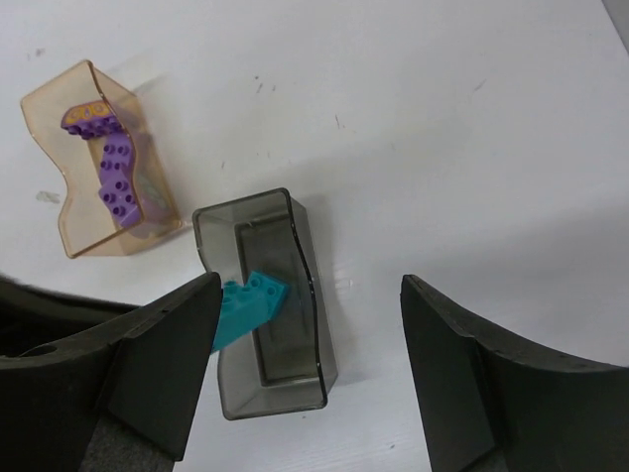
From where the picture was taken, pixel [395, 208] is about 13.0 inches away.
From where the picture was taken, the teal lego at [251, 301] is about 10.3 inches away.
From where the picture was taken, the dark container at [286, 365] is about 13.5 inches away.
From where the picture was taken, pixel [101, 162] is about 14.9 inches away.
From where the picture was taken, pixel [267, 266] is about 13.9 inches away.
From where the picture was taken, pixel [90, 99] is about 14.8 inches away.
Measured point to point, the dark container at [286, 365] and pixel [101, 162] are 10.3 inches apart.
